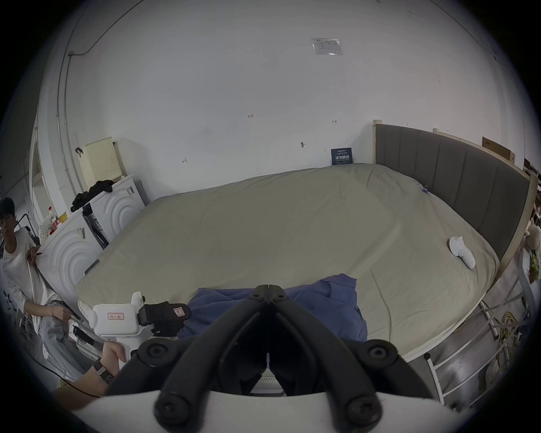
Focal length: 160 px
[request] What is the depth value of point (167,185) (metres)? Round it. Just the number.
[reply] 1.31
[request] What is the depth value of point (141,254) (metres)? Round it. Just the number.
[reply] 0.57
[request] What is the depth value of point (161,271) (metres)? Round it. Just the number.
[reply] 0.47
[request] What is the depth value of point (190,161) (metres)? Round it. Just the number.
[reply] 1.20
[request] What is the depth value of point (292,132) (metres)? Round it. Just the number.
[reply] 1.07
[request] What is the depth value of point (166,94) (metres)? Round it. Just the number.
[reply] 0.87
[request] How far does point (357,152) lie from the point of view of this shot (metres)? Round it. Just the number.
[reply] 1.11
